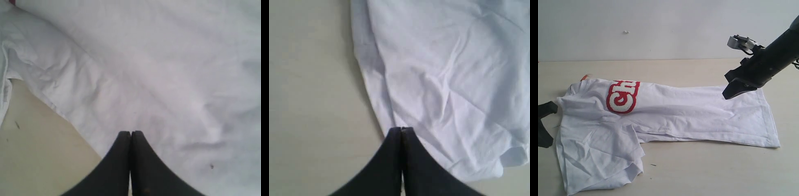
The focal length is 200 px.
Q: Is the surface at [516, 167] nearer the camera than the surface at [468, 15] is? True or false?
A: False.
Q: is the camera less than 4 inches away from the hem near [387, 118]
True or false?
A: False.
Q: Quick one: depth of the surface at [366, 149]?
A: 7.2 inches.
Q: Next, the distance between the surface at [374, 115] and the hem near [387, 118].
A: 0.5 inches.
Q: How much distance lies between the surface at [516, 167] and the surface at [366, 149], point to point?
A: 9.0 inches.
